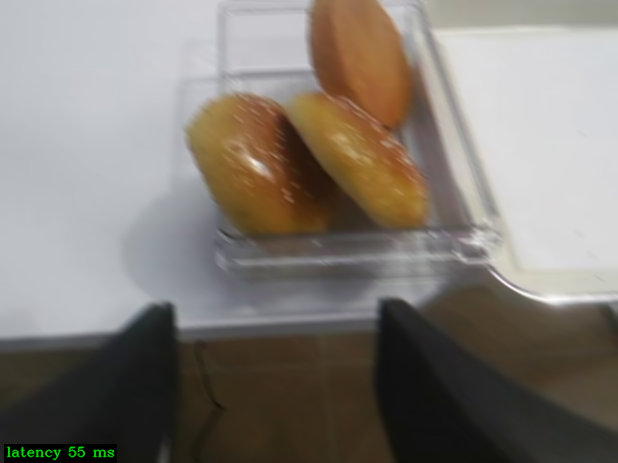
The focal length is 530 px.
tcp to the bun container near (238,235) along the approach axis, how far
14.3 cm.
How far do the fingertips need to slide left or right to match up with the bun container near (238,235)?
1.5 cm left.
